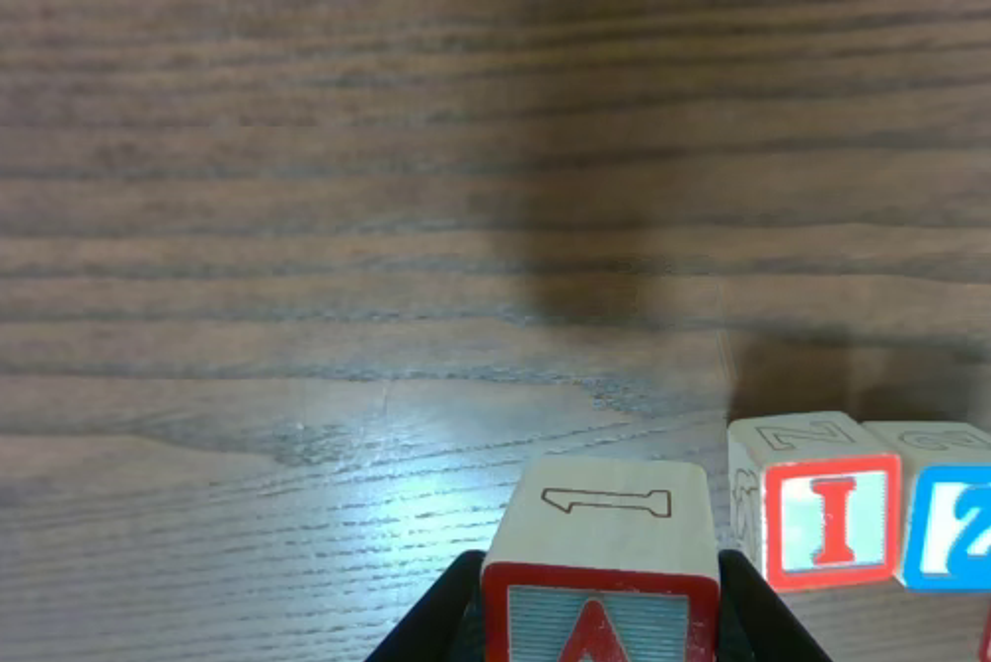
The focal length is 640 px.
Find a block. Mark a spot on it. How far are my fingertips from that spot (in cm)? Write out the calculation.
Where the fingertips would meet: pixel (586, 584), depth ≈ 9.5 cm
Block: pixel (599, 564), depth ≈ 7.8 cm
Ahead = object depth - fingertip depth = 7.8 - 9.5 = -1.7 cm
Right of the fingertips ≈ 0.2 cm
Down from the fingertips ≈ -0.8 cm
Total distance = √(ahead² + right² + down²) = √((-1.7)² + 0.2² + (-0.8)²) = 1.9 cm
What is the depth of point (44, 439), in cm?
15.5
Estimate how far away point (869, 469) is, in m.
0.134
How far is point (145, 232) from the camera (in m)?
0.145
